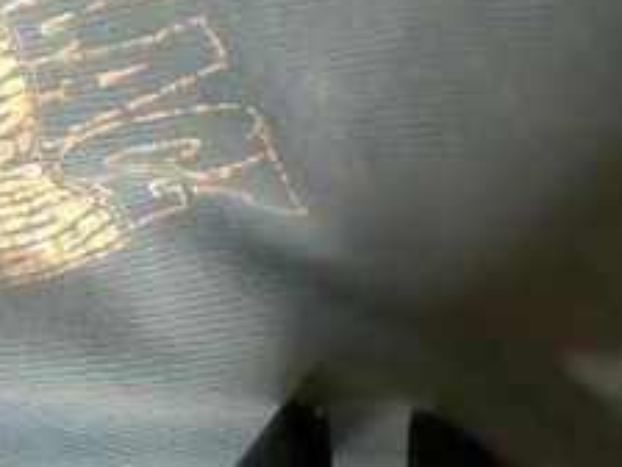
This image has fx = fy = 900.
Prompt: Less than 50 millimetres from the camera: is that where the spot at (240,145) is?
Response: Nope

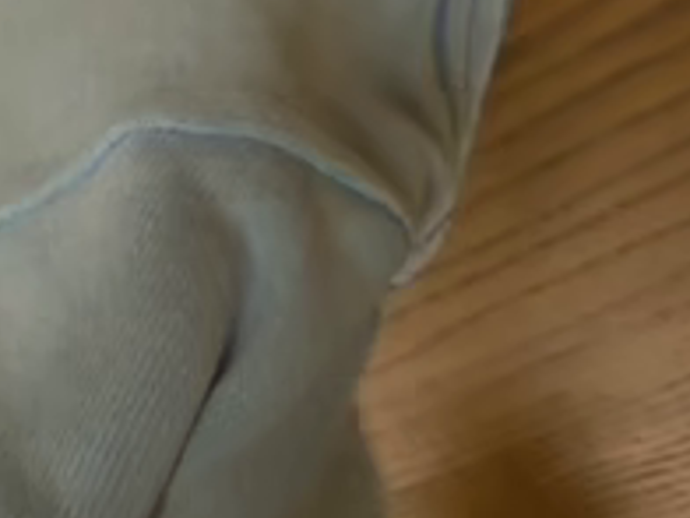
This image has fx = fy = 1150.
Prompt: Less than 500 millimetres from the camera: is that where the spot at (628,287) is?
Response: Yep

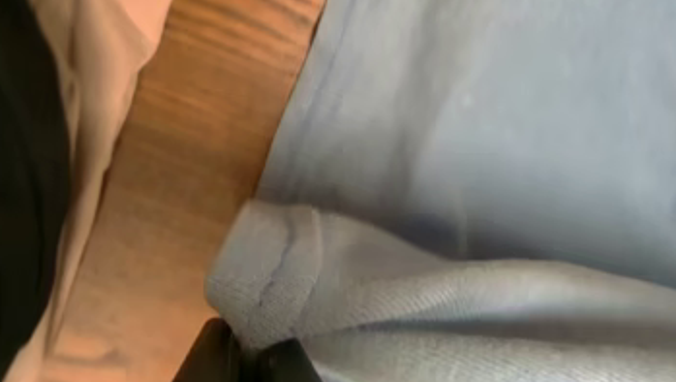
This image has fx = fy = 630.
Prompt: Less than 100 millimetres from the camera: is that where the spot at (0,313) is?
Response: Nope

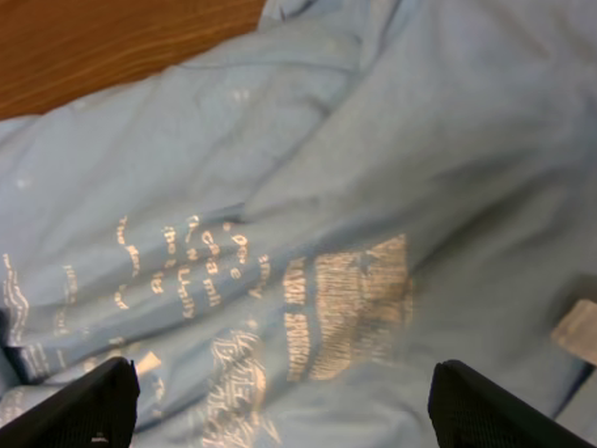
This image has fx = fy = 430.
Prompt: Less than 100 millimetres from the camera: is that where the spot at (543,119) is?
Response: Nope

